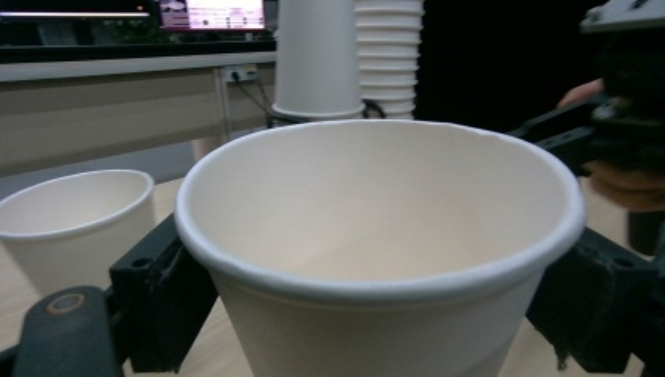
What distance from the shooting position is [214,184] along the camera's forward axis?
0.08m

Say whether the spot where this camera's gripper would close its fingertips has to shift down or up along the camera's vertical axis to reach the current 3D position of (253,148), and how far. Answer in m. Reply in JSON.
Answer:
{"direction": "up", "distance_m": 0.019}

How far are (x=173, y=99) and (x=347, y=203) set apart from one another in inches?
67.21

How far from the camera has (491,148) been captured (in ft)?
0.30

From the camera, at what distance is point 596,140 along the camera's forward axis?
18.4cm

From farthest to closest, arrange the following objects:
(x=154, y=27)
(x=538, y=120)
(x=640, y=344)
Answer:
1. (x=154, y=27)
2. (x=538, y=120)
3. (x=640, y=344)

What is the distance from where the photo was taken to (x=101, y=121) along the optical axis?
4.783 feet

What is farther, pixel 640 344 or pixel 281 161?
pixel 281 161

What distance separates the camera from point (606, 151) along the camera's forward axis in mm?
183

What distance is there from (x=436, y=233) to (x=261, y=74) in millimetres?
1832

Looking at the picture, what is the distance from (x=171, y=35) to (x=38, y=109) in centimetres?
69.8

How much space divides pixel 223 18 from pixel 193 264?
2.04 m

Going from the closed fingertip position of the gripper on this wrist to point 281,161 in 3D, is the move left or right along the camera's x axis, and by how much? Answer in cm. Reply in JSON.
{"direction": "left", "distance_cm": 2.6}

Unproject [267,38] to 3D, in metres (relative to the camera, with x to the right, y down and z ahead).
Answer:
(-0.379, -0.877, 1.981)

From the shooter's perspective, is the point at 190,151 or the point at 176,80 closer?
the point at 176,80

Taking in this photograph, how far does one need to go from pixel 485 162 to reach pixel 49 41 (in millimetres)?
2253

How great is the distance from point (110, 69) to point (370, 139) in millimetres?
1627

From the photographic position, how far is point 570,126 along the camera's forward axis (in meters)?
0.20

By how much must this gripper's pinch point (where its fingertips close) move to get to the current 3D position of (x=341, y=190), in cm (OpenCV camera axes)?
(-0.6, -0.7, 1.4)

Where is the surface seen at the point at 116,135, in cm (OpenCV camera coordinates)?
(-96.7, -23.8, 151.7)

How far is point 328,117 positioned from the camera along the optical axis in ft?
0.97

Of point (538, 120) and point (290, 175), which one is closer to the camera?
point (290, 175)

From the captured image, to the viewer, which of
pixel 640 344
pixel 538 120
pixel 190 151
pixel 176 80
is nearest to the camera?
pixel 640 344

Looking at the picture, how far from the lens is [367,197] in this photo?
0.13 metres

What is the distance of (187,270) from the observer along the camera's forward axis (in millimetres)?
75

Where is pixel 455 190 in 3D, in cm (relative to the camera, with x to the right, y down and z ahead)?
(3.9, 0.1, 10.8)

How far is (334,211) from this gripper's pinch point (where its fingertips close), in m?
0.02
